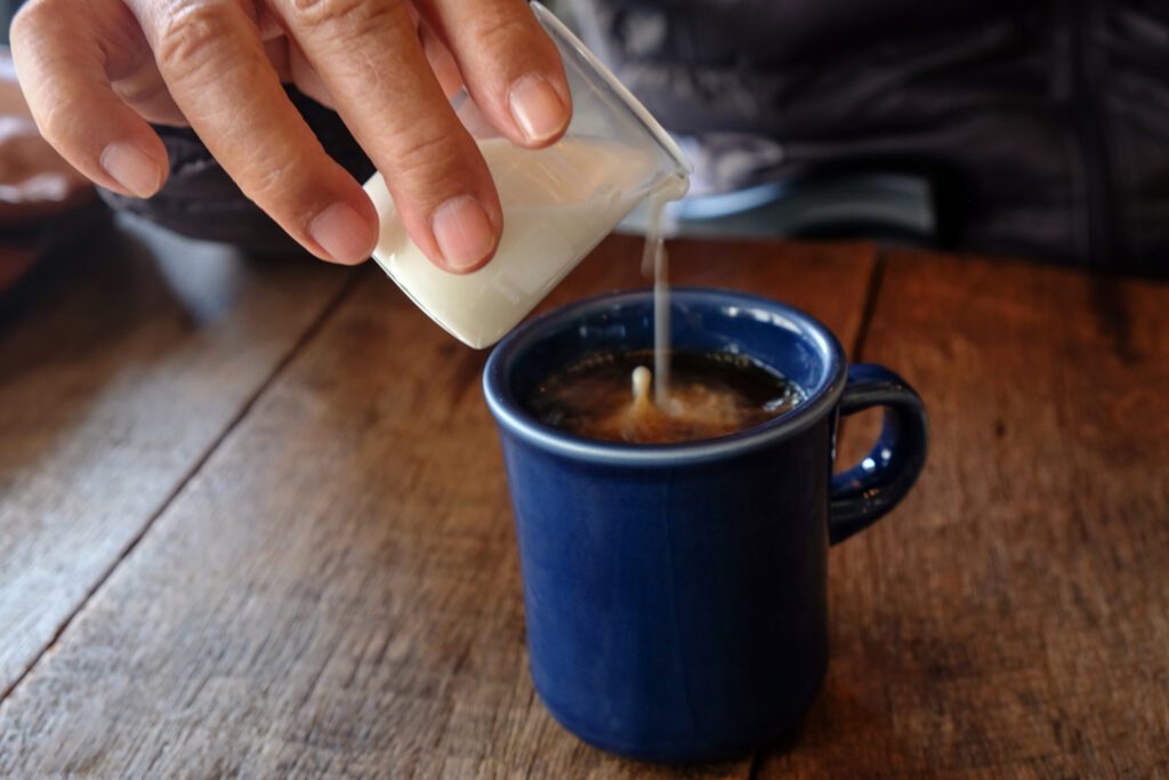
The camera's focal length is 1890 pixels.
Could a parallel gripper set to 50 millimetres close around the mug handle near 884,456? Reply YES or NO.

YES

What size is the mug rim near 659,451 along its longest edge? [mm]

It measures roughly 84 millimetres.

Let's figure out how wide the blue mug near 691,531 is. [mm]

Around 78 millimetres, I'd say.

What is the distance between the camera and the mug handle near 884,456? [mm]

486 millimetres, roughly.

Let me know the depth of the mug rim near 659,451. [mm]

Roughly 421 millimetres from the viewpoint.

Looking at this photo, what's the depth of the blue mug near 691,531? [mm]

Depth: 432 millimetres.

